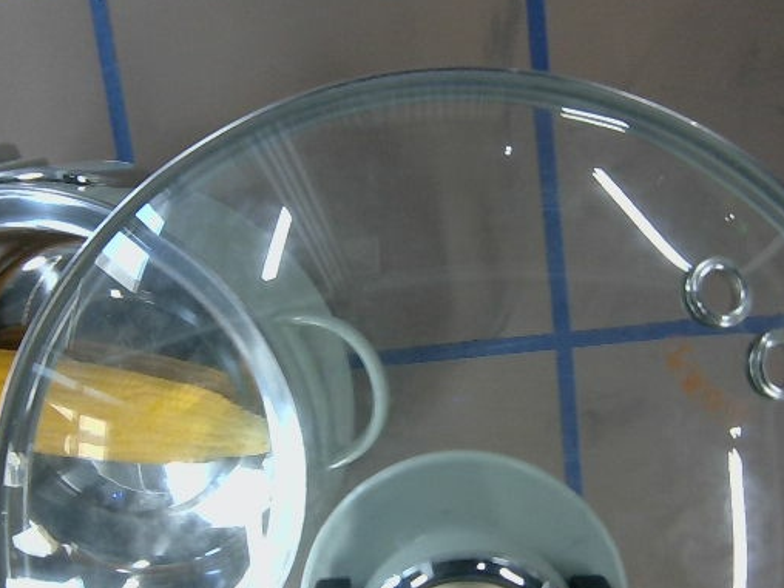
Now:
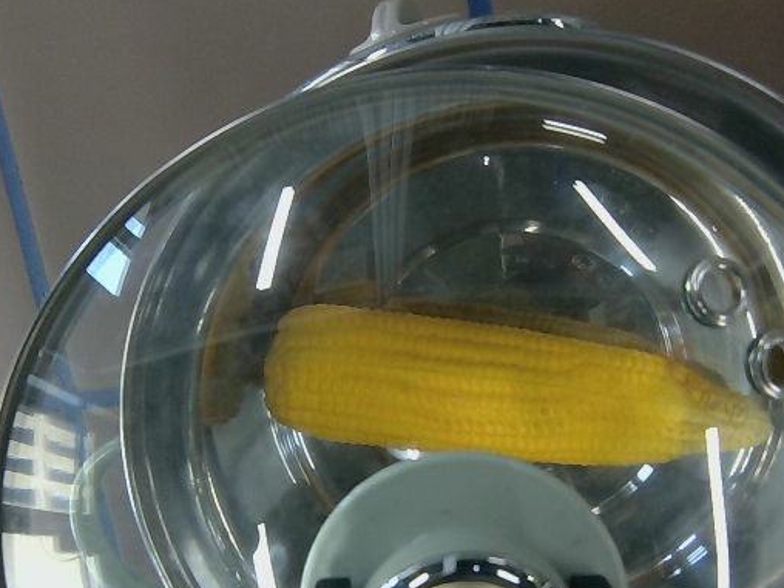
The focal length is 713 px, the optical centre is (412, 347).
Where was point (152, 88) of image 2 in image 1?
out of view
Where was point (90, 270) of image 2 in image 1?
out of view
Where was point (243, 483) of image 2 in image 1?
out of view
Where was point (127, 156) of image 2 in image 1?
out of view
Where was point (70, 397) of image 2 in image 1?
out of view
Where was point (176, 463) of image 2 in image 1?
out of view
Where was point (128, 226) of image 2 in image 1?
out of view
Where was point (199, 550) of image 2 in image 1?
out of view
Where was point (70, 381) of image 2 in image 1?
out of view
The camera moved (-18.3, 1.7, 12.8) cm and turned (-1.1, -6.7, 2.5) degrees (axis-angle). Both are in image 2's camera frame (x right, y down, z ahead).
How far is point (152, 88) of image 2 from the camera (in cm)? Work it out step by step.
Same point in image 1: out of view, so can't triangulate
Depth by eye ≈ 33.4 cm
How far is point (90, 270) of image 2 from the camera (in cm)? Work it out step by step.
Same point in image 1: out of view, so can't triangulate
Depth by eye ≈ 19.5 cm
